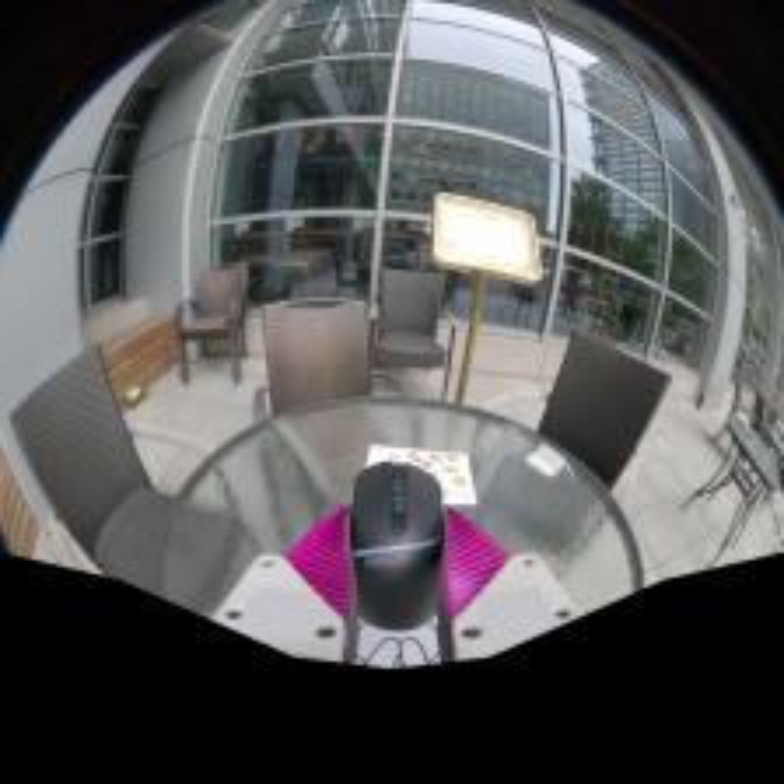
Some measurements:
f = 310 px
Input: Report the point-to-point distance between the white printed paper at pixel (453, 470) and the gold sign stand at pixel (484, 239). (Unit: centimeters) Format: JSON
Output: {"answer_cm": 86}
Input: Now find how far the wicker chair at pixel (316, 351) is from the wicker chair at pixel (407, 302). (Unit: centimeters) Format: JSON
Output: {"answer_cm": 138}
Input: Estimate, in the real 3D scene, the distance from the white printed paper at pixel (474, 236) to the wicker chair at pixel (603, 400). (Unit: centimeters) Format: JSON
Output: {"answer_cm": 84}
